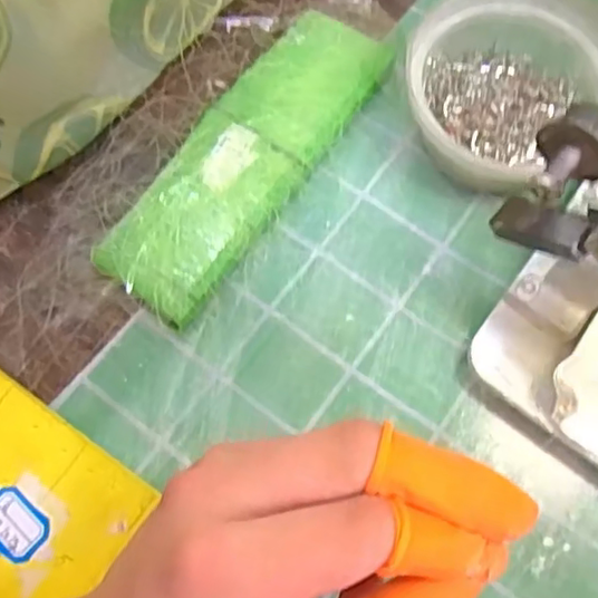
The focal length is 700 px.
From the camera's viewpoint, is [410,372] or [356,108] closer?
[410,372]

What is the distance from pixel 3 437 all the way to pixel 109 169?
14.0cm

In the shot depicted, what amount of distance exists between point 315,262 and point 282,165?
0.05 m

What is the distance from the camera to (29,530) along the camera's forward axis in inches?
11.33

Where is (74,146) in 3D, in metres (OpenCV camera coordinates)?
(-0.109, -0.074, 0.340)

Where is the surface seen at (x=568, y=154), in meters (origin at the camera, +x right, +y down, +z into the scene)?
(0.082, -0.044, 0.210)

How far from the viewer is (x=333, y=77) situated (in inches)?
14.08

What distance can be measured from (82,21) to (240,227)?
11.6cm

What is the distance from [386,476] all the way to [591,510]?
0.496ft

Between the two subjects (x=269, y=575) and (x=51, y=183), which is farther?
(x=51, y=183)

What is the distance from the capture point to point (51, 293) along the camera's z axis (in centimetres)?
33.2

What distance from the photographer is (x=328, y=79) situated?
0.36 meters

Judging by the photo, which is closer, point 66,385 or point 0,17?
point 0,17

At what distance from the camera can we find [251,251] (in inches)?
13.28

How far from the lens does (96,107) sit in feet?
1.11

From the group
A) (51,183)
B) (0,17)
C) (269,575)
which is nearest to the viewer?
(269,575)

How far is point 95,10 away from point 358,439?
237mm

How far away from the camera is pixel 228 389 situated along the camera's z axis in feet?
1.04

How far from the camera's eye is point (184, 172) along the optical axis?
33.9cm

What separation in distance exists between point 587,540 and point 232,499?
0.18 m

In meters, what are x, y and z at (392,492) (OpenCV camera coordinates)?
(0.026, 0.054, 0.197)

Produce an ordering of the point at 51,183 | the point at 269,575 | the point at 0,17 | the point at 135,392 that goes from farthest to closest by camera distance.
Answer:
the point at 51,183, the point at 135,392, the point at 0,17, the point at 269,575

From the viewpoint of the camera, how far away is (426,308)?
0.33 meters
